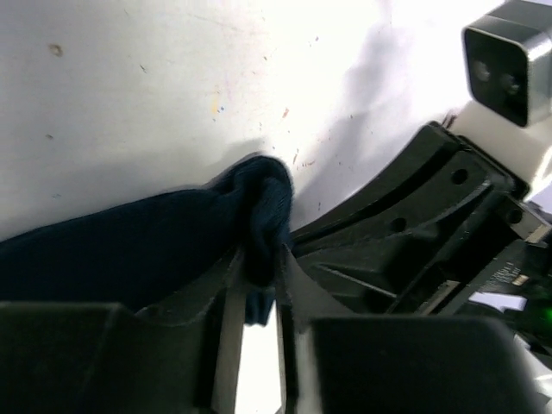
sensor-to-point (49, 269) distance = 0.098 metres.
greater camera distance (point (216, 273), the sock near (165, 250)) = The sock near (165, 250).
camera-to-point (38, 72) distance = 0.086 metres.
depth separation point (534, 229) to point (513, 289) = 0.056 metres.
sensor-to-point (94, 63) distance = 0.095 metres.
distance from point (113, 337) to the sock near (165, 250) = 0.097 metres.
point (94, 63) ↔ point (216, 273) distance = 0.070 metres.
